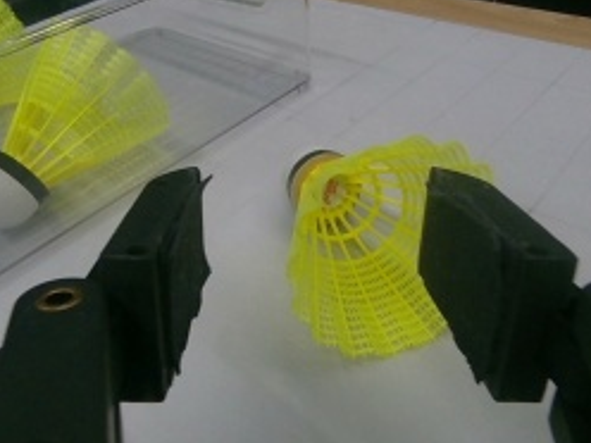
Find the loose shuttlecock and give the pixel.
372,239
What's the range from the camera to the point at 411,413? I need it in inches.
5.5 inches
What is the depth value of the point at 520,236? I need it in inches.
3.1 inches
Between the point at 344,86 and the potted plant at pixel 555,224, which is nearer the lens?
not visible
